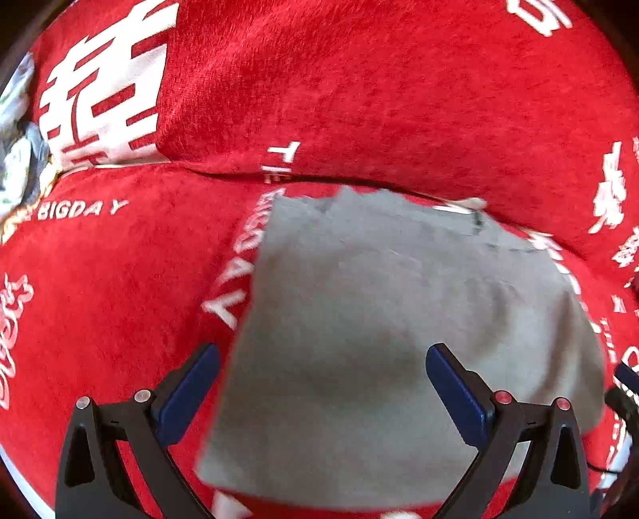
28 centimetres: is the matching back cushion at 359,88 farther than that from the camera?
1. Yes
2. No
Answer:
2
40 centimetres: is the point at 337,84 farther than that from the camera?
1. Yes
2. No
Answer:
2
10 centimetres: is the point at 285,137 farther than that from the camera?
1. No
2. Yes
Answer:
2
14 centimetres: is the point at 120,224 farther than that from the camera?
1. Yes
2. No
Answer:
1
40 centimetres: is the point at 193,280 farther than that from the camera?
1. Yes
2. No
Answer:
2
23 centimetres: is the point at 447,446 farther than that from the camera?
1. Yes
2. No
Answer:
2
